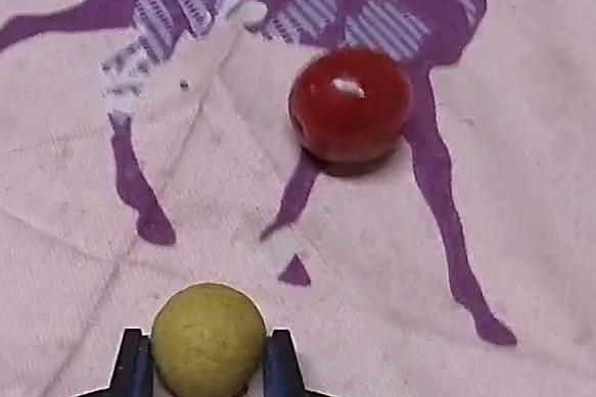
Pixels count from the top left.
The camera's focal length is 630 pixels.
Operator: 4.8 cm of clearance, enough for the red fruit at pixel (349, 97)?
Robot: Yep
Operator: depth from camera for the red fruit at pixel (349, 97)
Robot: 14.8 cm
